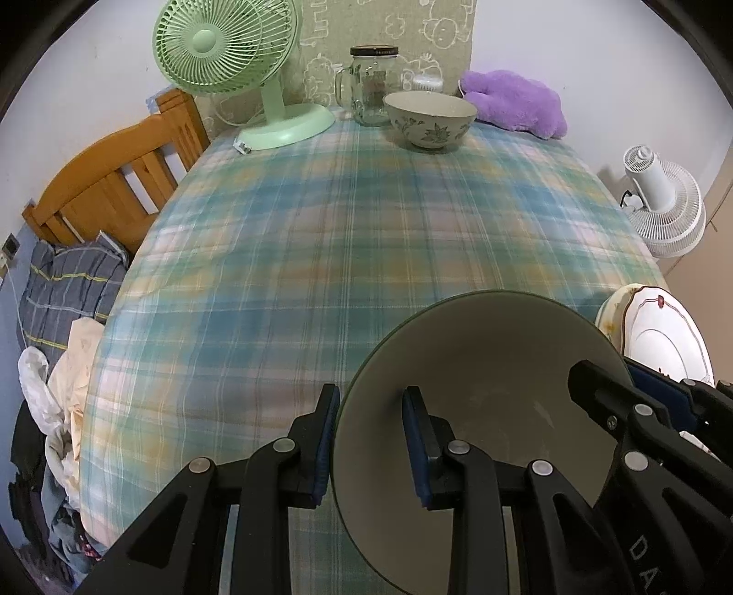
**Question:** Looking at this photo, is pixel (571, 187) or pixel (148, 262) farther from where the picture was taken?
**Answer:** pixel (571, 187)

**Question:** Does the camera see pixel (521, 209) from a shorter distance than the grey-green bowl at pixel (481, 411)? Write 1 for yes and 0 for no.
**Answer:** 0

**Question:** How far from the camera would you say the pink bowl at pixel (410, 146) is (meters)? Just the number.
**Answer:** no pink bowl in this image

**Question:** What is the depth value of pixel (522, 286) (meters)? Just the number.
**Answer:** 0.216

